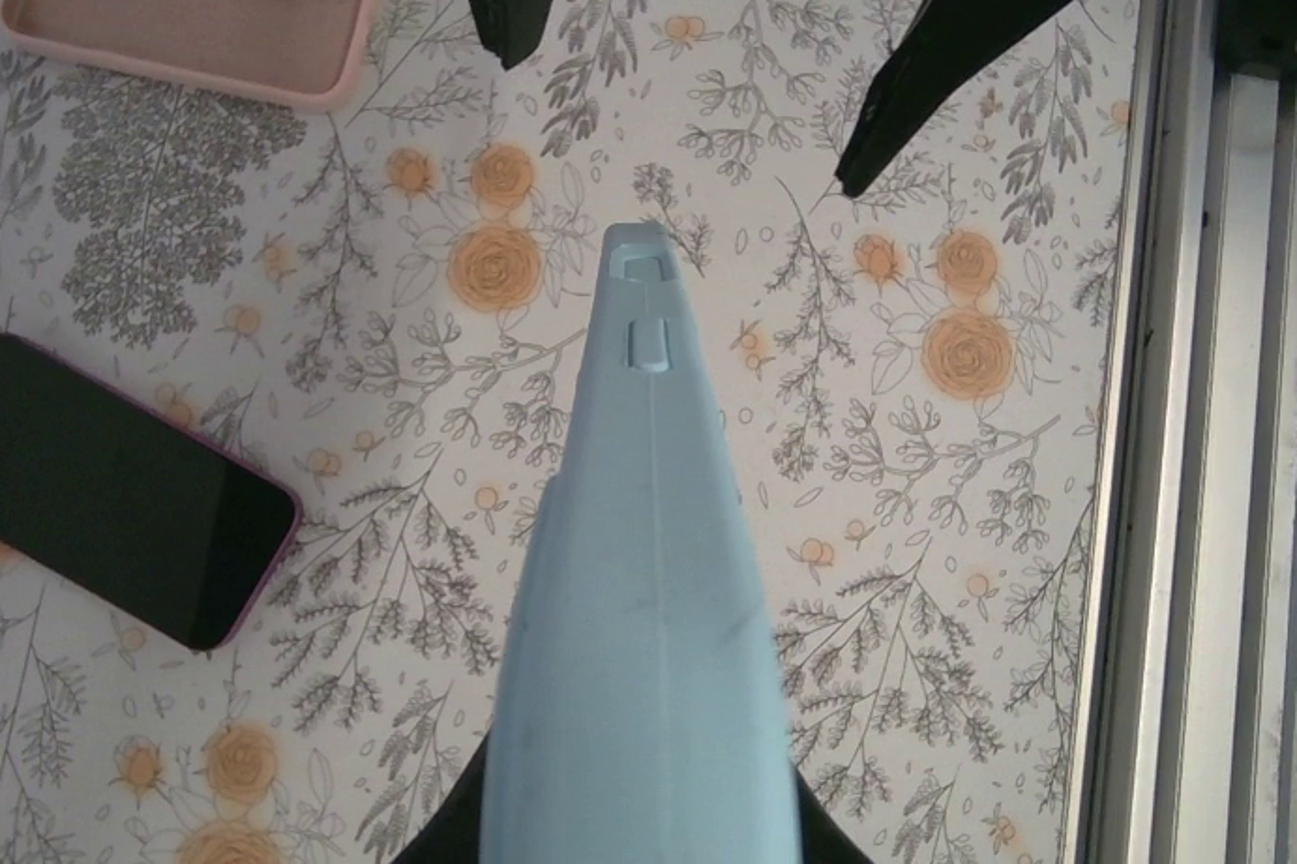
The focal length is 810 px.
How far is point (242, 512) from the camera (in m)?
0.317
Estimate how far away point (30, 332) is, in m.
0.331
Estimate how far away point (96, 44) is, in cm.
34.5
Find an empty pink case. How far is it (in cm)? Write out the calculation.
Location: (190, 30)
Endpoints: (10, 37), (366, 37)
Apparent size = 366 - 10 = 356 px
True size ≈ 14.9 cm
Distance = focal length · true size / apparent size = 810 · 14.9 / 356 = 33.9 cm
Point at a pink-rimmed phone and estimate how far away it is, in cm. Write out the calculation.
Location: (98, 490)
Endpoints: (55, 571), (147, 410)
Apparent size = √((147 - 55)² + (571 - 410)²) = 185 px
True size ≈ 7.0 cm
Distance = focal length · true size / apparent size = 810 · 7.0 / 185 = 30.6 cm
